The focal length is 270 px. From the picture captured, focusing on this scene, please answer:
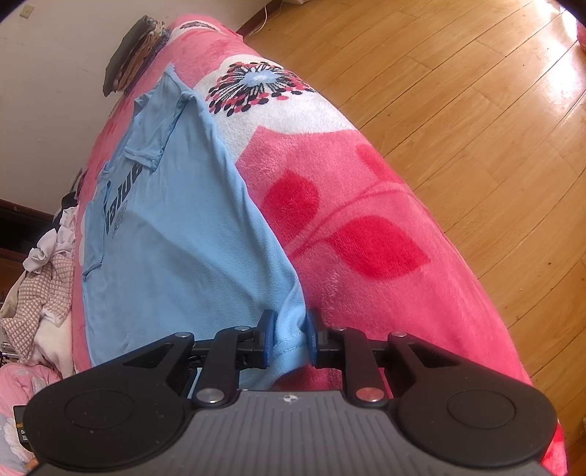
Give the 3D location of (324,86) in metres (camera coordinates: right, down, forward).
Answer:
(0.124, -0.604, 0.867)

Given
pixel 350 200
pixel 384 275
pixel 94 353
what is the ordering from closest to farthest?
pixel 384 275 → pixel 350 200 → pixel 94 353

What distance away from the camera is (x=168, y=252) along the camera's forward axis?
0.26 metres

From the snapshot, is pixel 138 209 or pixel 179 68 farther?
pixel 179 68

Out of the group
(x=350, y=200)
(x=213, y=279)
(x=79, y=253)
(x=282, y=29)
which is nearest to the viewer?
(x=350, y=200)

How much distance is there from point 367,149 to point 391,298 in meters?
0.12

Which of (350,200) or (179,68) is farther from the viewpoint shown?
(179,68)

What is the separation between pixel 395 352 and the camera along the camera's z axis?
3.15 inches

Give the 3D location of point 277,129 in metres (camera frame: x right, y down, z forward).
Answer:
(-0.011, -0.101, 0.212)

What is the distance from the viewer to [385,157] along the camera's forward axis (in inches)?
27.08

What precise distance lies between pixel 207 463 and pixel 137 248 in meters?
0.33

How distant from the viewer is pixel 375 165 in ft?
0.60

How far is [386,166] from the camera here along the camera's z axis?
18.9 centimetres

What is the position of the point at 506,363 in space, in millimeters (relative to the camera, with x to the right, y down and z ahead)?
(124, 65, 111)

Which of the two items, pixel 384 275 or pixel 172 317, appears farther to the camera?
pixel 172 317

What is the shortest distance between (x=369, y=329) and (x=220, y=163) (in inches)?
7.05

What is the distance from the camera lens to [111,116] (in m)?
0.77

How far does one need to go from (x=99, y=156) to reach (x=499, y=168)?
1.15 meters

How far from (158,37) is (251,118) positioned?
0.73 metres

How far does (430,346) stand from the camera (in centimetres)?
7.7

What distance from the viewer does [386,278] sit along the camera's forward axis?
143 mm

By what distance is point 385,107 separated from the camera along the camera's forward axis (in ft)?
2.33

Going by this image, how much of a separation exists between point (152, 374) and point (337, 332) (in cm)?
6.5
